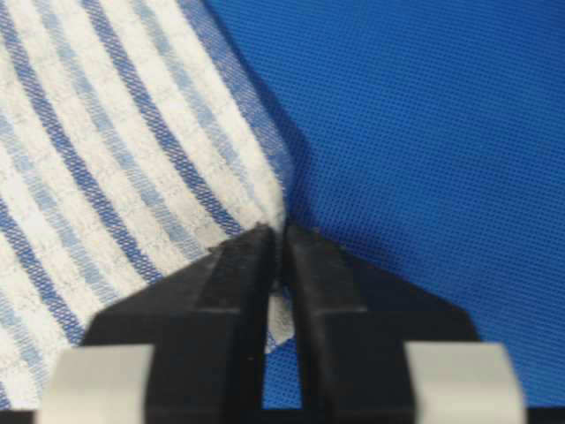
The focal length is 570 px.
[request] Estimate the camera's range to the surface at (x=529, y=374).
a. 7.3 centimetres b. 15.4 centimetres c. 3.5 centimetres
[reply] b
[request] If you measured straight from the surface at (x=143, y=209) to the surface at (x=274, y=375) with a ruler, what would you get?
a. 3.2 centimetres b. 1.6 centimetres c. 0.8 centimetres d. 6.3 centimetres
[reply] d
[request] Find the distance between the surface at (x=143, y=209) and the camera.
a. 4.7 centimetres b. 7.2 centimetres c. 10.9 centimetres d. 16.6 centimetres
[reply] d
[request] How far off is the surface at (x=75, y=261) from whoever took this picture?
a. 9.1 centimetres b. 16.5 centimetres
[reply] b
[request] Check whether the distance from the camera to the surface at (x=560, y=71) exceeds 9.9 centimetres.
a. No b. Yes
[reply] b
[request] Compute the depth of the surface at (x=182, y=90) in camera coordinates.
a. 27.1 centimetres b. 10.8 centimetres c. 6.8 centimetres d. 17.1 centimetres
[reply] d
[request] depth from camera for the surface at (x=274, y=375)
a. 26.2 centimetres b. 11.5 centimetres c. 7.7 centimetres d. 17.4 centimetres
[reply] d
